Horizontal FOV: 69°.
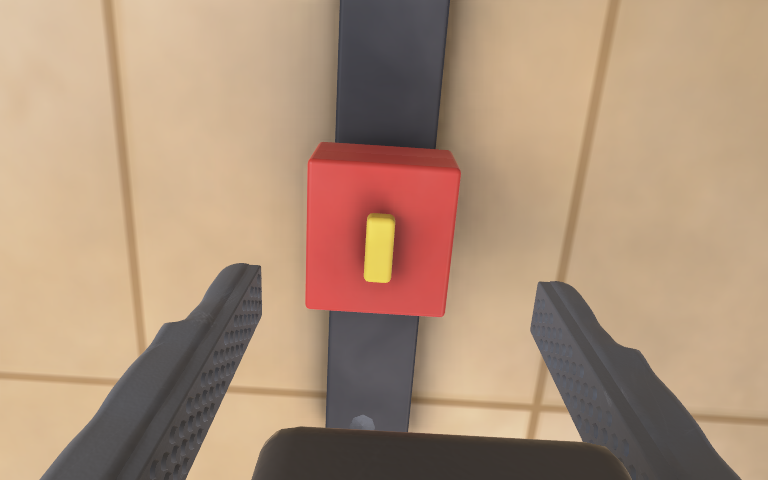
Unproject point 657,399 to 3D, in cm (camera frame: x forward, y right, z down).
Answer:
(11.0, 5.4, 3.1)

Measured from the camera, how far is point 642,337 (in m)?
0.301

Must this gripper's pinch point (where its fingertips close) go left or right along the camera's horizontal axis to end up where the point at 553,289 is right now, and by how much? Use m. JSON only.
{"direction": "right", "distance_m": 0.044}

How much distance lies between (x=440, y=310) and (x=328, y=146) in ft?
0.255

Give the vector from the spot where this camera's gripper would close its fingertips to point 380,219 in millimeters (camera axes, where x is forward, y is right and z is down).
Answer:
(28, -5, -25)

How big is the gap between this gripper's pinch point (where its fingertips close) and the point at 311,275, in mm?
55

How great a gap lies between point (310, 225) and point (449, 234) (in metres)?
0.051

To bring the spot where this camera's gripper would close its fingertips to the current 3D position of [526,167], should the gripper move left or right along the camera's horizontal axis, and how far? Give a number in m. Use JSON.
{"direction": "right", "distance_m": 0.064}

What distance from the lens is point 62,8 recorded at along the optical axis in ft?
0.809

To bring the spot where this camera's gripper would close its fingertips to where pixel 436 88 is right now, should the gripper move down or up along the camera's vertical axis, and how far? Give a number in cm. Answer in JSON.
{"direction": "up", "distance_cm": 8.2}

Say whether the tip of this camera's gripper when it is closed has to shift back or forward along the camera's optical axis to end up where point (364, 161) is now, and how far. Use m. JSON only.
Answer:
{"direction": "forward", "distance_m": 0.032}

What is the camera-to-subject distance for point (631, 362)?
0.404ft

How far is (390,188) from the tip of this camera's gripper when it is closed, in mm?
49

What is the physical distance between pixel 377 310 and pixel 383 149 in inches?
2.49

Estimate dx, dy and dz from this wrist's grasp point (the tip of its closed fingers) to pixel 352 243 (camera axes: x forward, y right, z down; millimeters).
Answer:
(41, -16, -16)

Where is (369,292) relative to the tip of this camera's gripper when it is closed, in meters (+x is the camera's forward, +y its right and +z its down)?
(0.048, -0.010, 0.003)

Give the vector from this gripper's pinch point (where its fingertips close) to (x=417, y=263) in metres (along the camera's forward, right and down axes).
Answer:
(0.043, 0.008, -0.009)

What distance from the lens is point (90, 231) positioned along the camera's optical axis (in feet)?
0.929

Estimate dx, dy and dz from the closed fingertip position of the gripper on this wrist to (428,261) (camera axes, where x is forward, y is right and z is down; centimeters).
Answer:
(4.3, 1.3, -0.9)

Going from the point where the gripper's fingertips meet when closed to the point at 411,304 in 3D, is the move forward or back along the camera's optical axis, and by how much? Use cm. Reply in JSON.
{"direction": "forward", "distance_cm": 4.9}
